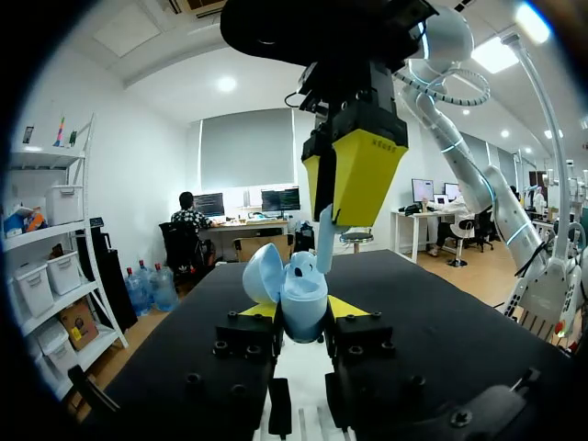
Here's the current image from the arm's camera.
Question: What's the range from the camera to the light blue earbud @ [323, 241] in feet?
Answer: 0.3

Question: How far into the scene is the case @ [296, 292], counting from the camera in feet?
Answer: 0.3

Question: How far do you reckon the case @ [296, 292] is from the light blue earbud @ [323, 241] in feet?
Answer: 0.1

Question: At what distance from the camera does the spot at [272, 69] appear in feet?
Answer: 5.5

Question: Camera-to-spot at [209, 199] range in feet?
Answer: 8.3

